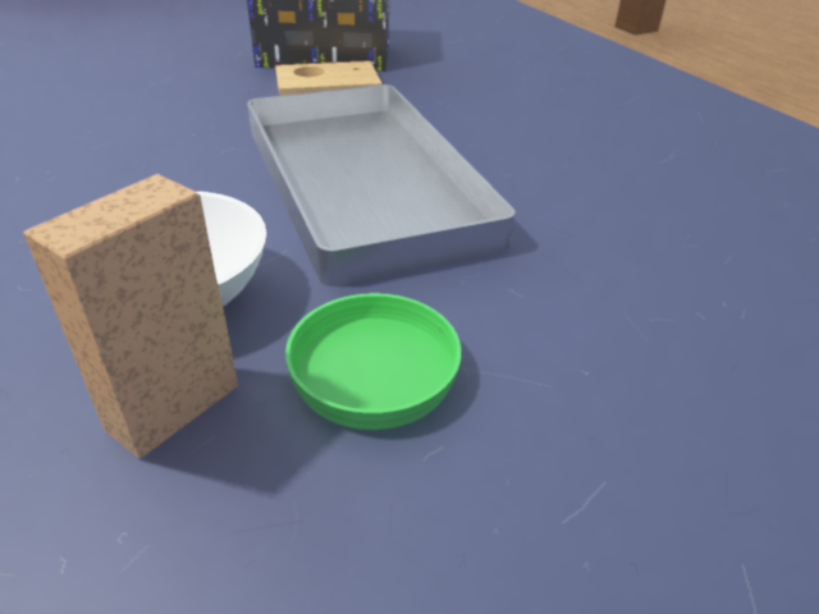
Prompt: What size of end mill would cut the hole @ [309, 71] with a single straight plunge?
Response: 0.028 m

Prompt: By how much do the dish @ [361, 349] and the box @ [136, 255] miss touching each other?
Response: 0.023 m

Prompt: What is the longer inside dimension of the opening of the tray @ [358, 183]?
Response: 0.215 m

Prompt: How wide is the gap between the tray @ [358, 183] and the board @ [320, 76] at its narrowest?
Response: 0.032 m

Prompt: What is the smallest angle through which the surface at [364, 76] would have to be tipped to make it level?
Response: 1°

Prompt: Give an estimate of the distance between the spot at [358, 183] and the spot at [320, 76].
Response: 0.179 m

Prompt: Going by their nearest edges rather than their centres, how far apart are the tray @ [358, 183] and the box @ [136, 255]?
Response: 0.081 m

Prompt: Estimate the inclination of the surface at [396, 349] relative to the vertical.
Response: 90°

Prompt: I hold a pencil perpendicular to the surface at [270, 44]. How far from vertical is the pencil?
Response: 90°

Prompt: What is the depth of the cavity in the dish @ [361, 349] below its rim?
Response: 0.013 m

